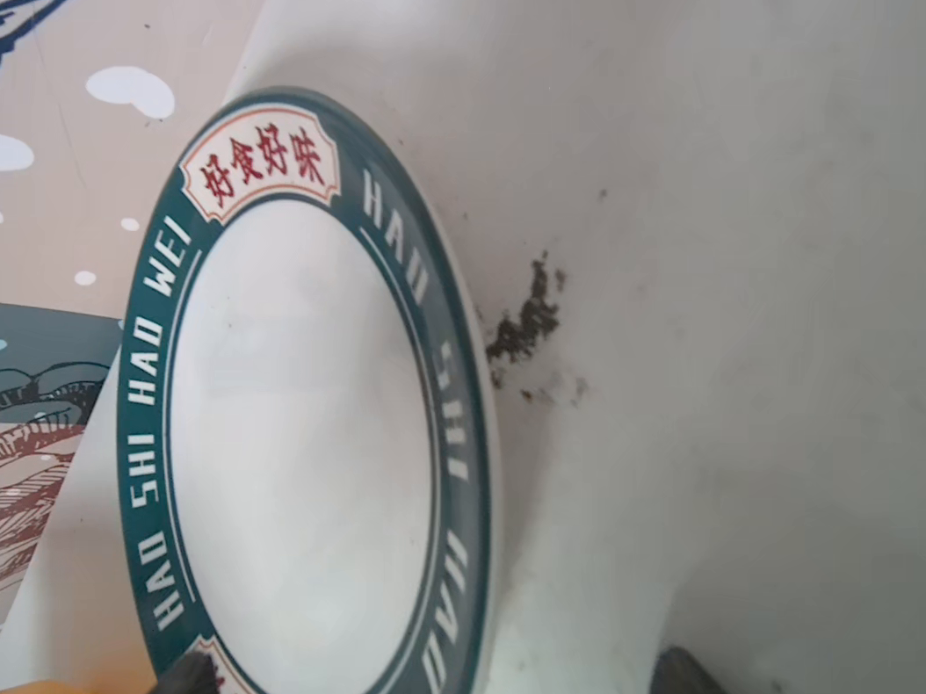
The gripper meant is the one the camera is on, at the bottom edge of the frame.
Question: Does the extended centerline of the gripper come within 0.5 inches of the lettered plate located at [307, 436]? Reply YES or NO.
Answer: NO

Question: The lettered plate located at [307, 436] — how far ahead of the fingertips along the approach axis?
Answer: The lettered plate located at [307, 436] is 7.3 centimeters ahead.

